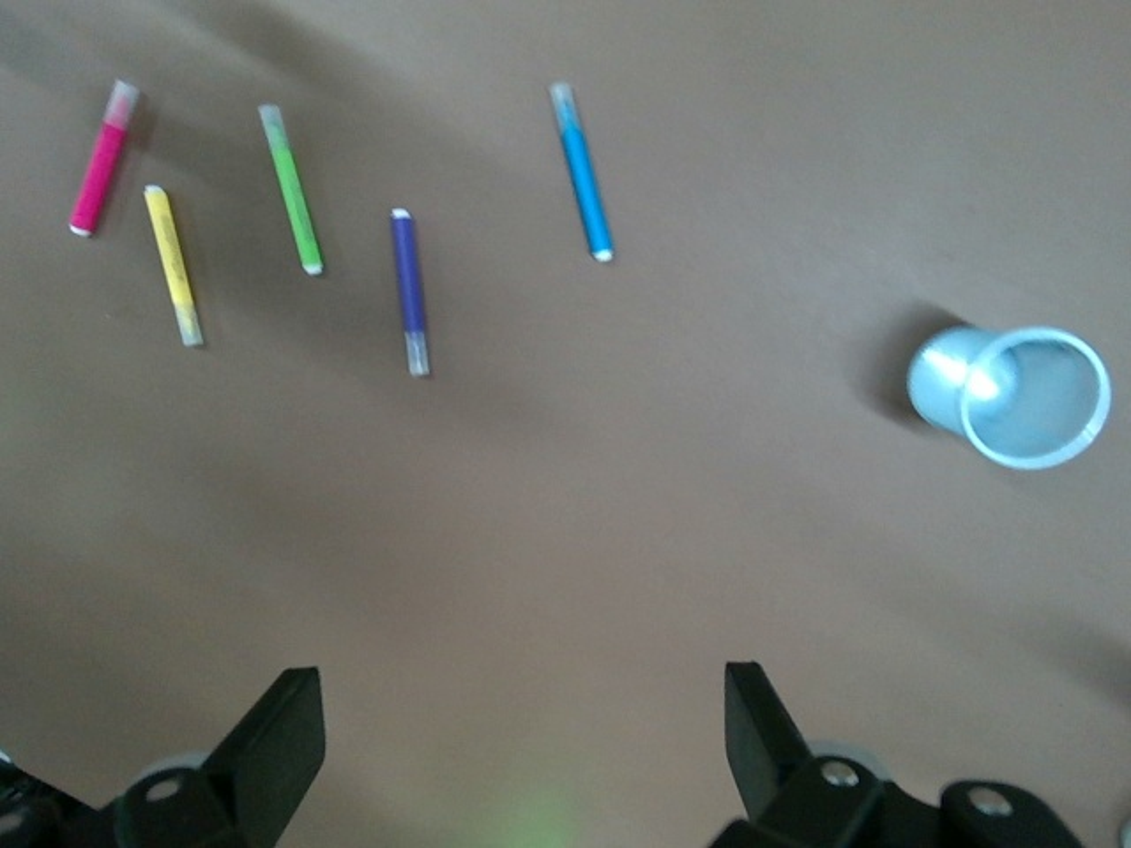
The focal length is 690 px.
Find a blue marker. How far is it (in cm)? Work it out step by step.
Location: (582, 172)
Endpoints: (559, 84), (605, 262)
Apparent span = sqrt((605 - 559)^2 + (262 - 84)^2) = 184 px
Actual span: about 13.7 cm
Distance = focal length * actual span / apparent span = 690 * 13.7 / 184 = 51.4 cm
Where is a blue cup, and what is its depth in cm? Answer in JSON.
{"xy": [1017, 394], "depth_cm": 51.0}
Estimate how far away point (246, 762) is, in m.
0.11
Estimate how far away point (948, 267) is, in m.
0.51
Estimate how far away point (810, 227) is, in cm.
51.7
